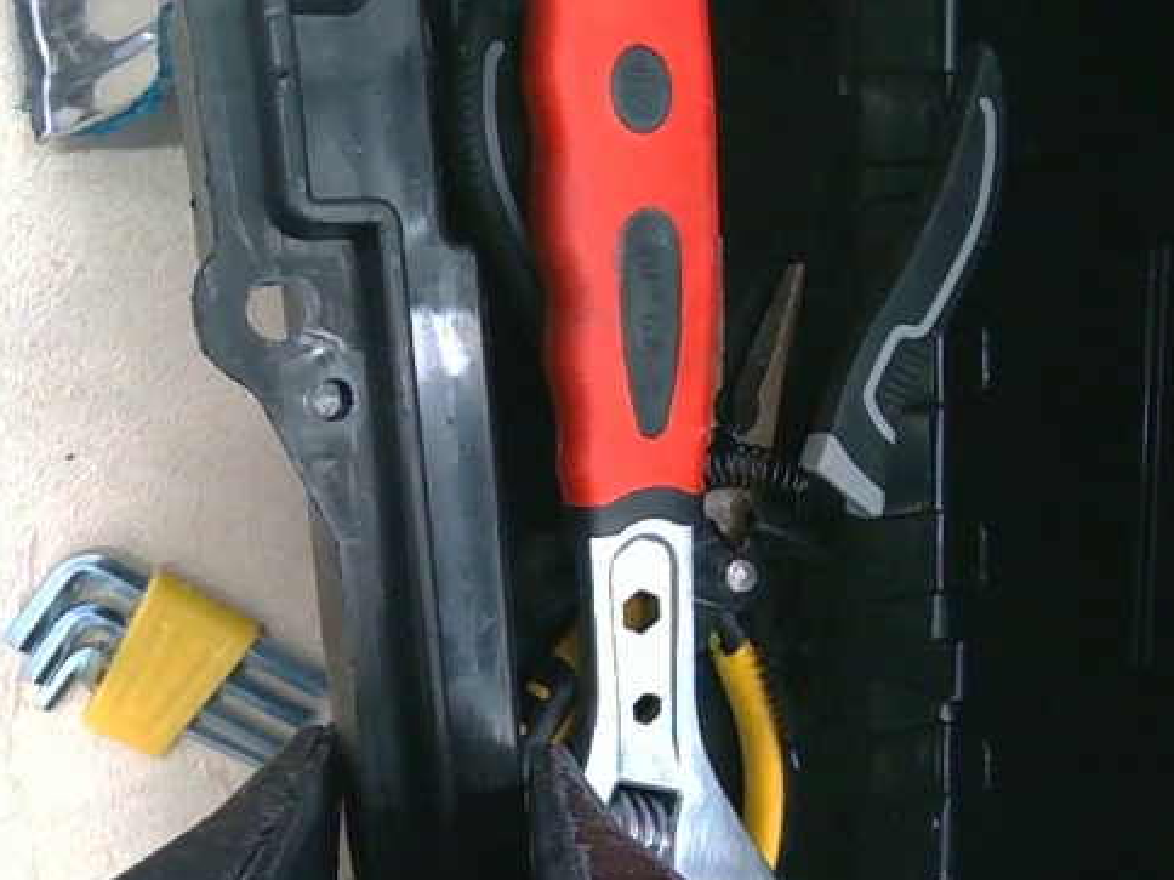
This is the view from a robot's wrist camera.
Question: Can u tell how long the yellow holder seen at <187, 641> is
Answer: 3.4 cm

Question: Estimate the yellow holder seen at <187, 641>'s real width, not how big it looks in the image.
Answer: 2.0 cm

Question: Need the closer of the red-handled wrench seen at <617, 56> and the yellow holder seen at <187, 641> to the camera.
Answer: the red-handled wrench

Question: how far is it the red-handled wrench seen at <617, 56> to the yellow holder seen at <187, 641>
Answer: 13.1 cm

